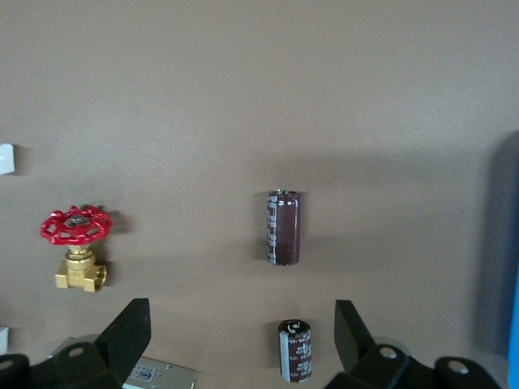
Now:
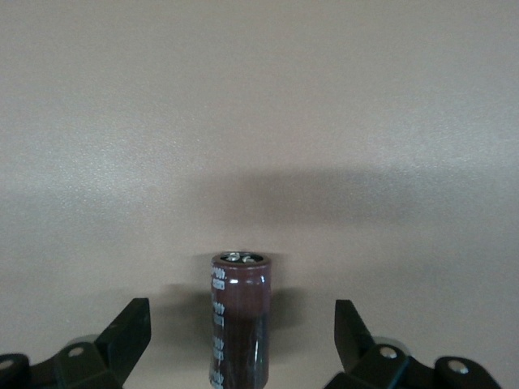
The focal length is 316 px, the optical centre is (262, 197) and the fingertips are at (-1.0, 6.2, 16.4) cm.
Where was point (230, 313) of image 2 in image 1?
[279, 220]
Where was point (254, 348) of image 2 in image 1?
[292, 241]
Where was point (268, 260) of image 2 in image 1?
[299, 193]
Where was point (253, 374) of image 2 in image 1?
[292, 254]
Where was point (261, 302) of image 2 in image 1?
[296, 215]
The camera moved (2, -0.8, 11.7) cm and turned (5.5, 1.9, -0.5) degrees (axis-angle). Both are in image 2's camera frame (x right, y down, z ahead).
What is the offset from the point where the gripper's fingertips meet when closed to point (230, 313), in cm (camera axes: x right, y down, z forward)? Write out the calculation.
Same point in image 1: (279, 220)
Lens distortion: small
With the camera's turn undone = (279, 220) rotated by (-5.5, -1.9, 0.5) degrees = (268, 251)
Disparity in y = 251 - 313 = -62 px
Pixels from centre = 251 - 197 = 54 px
Depth = (focal length * move down - pixels from centre * move ahead) / disparity = (316 * (-0.8) - 54 * 11.7) / (-62) = (-252.8 - 631.8) / (-62) = -884.6 / (-62) = 14.3 cm
Right of the camera = (x - centre x) * depth / focal length = (230 - 262) * 14.3 / 316 = -1.4 cm
Down from the camera = (y - centre y) * depth / focal length = (313 - 197) * 14.3 / 316 = 5.2 cm
Offset = (right, down, depth) - fingertips = (-1.4, 5.2, 14.3) - (-1.0, 6.2, 16.4) = (-0.4, -1.0, -2.1) cm
Would the fingertips close on that exact spot? maybe
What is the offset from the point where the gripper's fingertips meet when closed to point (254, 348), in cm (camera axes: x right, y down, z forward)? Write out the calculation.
Same point in image 1: (292, 241)
Lens distortion: small
With the camera's turn undone = (292, 241) rotated by (-5.5, -1.9, 0.5) degrees = (281, 273)
Disparity in y = 273 - 348 = -75 px
Pixels from centre = 273 - 197 = 76 px
Depth = (focal length * move down - pixels from centre * move ahead) / disparity = (316 * (-0.8) - 76 * 11.7) / (-75) = (-252.8 - 889.2) / (-75) = -1142 / (-75) = 15.2 cm
Right of the camera = (x - centre x) * depth / focal length = (254 - 262) * 15.2 / 316 = -0.4 cm
Down from the camera = (y - centre y) * depth / focal length = (348 - 197) * 15.2 / 316 = 7.3 cm
Offset = (right, down, depth) - fingertips = (-0.4, 7.3, 15.2) - (-1.0, 6.2, 16.4) = (0.6, 1.1, -1.2) cm
Would the fingertips close on that exact spot? yes
